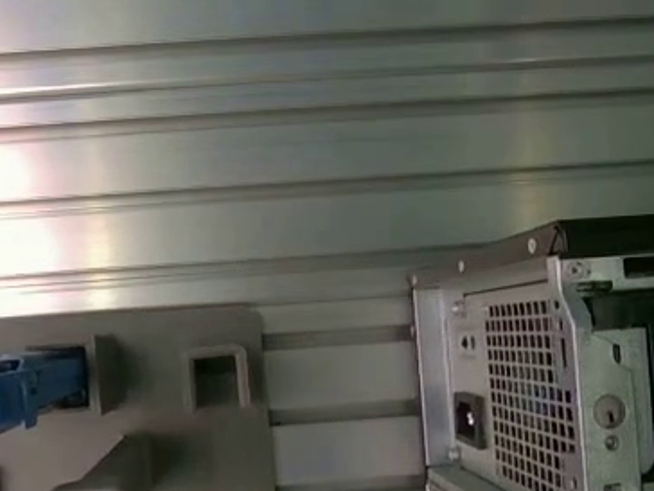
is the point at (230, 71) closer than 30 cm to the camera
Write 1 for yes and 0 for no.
0
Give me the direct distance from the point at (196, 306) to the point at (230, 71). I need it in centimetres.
12.7
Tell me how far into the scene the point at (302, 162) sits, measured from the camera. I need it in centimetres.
38.4
